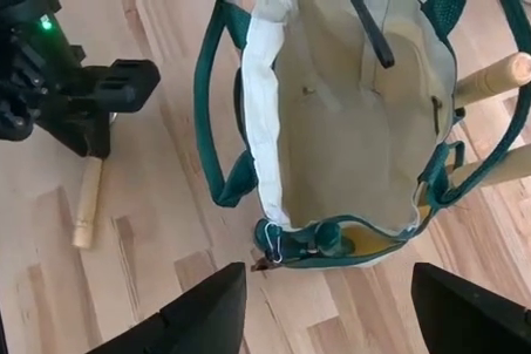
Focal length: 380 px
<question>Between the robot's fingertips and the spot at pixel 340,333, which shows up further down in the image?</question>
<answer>the spot at pixel 340,333</answer>
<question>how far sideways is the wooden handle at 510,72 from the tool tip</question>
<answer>9.6 cm right</answer>
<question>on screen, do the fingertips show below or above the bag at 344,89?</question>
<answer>below</answer>
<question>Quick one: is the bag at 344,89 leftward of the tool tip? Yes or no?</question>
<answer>no</answer>
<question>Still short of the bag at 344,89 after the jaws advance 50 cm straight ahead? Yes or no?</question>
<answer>no</answer>
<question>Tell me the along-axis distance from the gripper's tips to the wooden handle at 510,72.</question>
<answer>10.9 cm</answer>
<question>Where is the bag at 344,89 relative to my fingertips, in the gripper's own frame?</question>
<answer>3.2 cm right, 3.6 cm up and 30.2 cm forward</answer>
